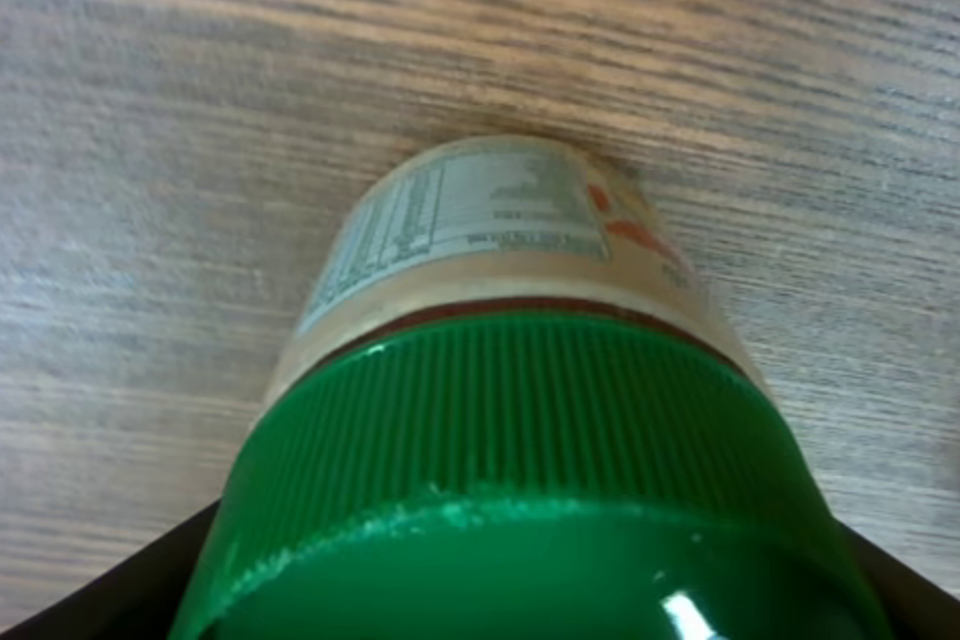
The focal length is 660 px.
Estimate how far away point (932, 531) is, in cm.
17.3
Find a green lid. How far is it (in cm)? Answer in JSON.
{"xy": [525, 476], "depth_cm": 4.8}
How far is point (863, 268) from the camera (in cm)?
13.3
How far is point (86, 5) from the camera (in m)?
0.104
